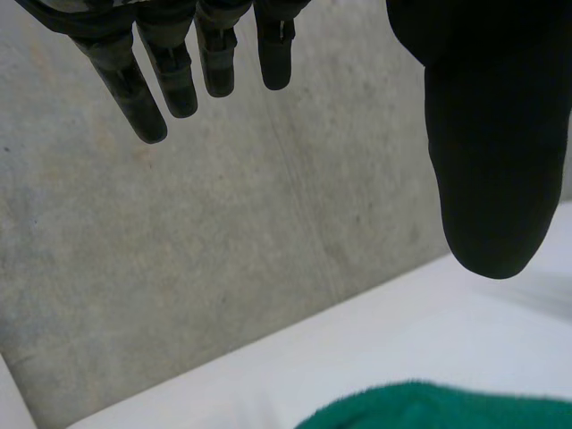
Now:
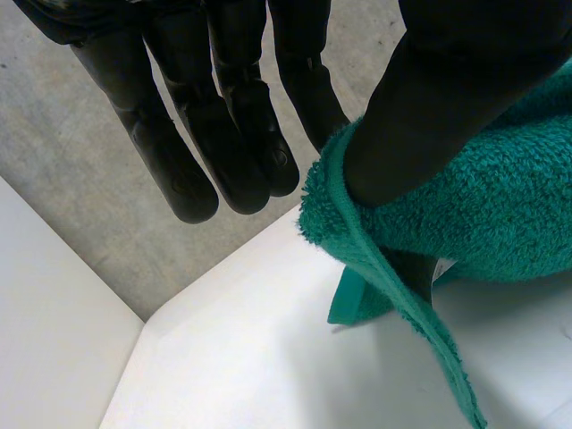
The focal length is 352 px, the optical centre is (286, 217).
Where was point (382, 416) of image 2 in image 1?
out of view
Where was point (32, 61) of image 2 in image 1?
[37, 152]
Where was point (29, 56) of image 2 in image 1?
[37, 148]
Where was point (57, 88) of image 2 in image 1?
[51, 181]
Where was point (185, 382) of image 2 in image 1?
out of view
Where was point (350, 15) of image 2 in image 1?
[338, 190]
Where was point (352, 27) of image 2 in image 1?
[337, 199]
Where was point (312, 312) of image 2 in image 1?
out of view
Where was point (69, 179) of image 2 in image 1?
[25, 267]
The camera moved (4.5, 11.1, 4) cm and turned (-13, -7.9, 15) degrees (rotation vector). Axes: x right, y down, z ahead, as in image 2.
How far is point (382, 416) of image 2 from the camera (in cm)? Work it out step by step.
In image 1: out of view, so can't triangulate
Depth by eye ~ 19.3 cm
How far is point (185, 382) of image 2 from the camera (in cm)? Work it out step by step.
In image 1: out of view, so can't triangulate
Depth by eye ~ 36.9 cm
